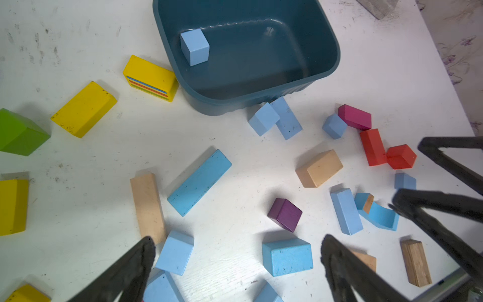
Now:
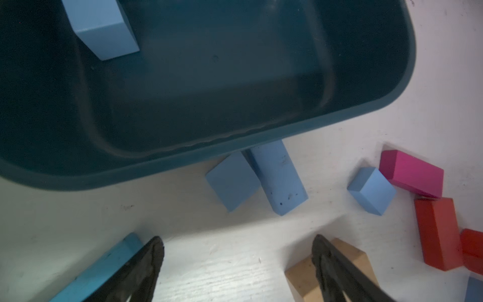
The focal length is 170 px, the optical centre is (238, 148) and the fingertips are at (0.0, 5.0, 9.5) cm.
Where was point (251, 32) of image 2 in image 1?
[260, 47]
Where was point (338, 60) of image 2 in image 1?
[308, 60]
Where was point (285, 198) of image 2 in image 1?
[291, 128]
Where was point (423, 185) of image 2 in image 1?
[361, 122]
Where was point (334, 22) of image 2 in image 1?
[304, 41]
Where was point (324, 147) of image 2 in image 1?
[307, 106]
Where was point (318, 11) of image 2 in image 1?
[294, 36]
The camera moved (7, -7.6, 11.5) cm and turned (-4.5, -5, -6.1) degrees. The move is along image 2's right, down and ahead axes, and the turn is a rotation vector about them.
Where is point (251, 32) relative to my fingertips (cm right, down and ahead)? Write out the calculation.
Match in image 1: (260, 47)
Lens distortion: small
Without the rotation = (260, 47) rotated by (4.5, 5, 6.1) degrees = (289, 30)
Parallax in x = 289 − 251 = 38 px
Pixels from centre = 289 − 238 = 51 px
Depth = (focal length × move right − pixels from centre × move ahead) / parallax = (170 × 7 − 51 × 11.5) / 38 = (1190 − 586.5) / 38 = 603.5 / 38 = 15.9 cm
Right of the camera ≈ 1.2 cm
Down from the camera ≈ -10.2 cm
Offset = (right, down, depth) − fingertips = (1.2, -10.2, 15.9) − (0.0, 5.0, 9.5) = (1.2, -15.2, 6.4) cm
Between the fingers? no
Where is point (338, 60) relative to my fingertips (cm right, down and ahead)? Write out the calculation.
Match in image 1: (308, 60)
Lens distortion: small, but non-square pixels can throw off triangulation
Estimated depth ≈ 16.2 cm
Right of the camera ≈ 9.5 cm
Down from the camera ≈ -7.9 cm
Offset = (right, down, depth) − fingertips = (9.5, -7.9, 16.2) − (0.0, 5.0, 9.5) = (9.5, -12.9, 6.7) cm
Between the fingers? no
